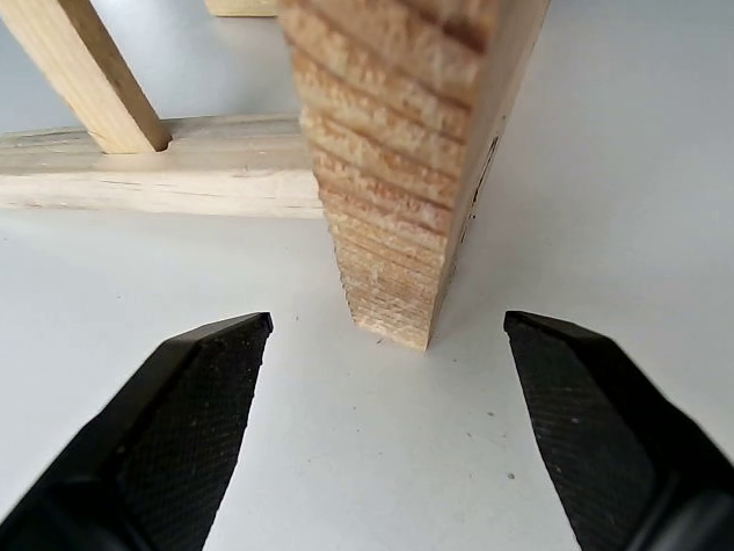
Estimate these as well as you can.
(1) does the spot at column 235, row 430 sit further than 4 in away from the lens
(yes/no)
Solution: no
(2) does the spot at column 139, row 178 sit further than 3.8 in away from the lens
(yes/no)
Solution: yes
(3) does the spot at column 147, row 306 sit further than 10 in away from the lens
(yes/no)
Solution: no
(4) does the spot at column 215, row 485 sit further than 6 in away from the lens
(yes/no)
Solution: no
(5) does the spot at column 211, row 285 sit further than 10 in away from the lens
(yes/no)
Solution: no
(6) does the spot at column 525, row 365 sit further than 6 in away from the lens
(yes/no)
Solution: no
